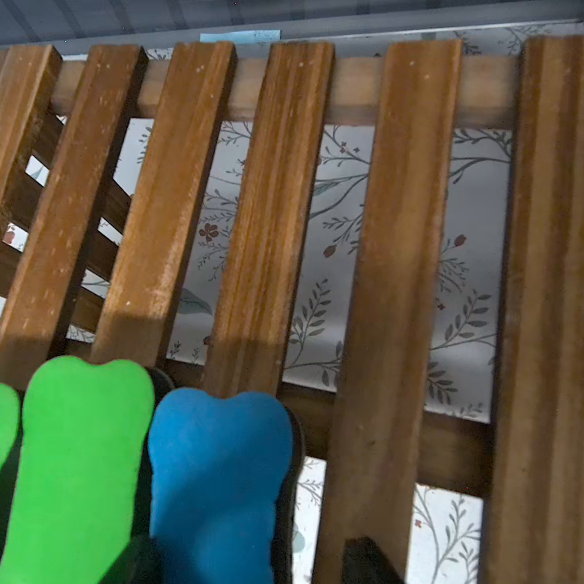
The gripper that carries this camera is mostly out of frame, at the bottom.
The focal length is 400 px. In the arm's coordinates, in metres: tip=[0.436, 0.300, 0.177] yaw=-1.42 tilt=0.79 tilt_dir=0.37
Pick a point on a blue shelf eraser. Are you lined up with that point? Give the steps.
Blue shelf eraser: pixel (217, 474)
Where the gripper would land if lowered vertically: (257, 558)
Offset right in the image ≈ -0.009 m
Offset up in the image ≈ 0.018 m
Image right, in the arm's axes = (cos(yaw), sin(yaw)) = (cos(-1.42), sin(-1.42)) = (0.150, -0.989)
Image up, in the arm's axes = (-sin(yaw), cos(yaw)) = (0.989, 0.150)
Move = offset right × image right + offset up × image up = -0.009 × (0.150, -0.989) + 0.018 × (0.989, 0.150) = (0.016, 0.012) m
New position = tip + move = (0.436, 0.300) + (0.016, 0.012) = (0.452, 0.312) m
Length of the move = √(0.016² + 0.012²) = 0.02000 m
Lined up (within 0.02 m)? 0.02000 ≥ 0.02, so no
